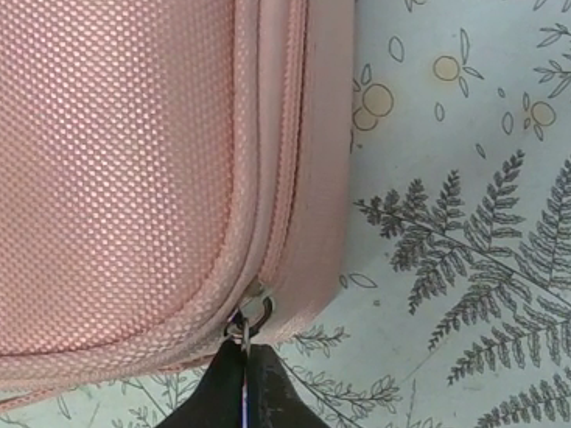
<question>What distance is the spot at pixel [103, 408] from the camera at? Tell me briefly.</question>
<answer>0.232 m, roughly.</answer>
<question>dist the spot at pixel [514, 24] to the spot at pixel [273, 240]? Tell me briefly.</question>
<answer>Looks like 0.143 m.</answer>
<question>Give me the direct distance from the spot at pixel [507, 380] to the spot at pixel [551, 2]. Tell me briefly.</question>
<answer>About 0.121 m, straight-line.</answer>
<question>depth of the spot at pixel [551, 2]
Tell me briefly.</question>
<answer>Looks like 0.225 m.</answer>
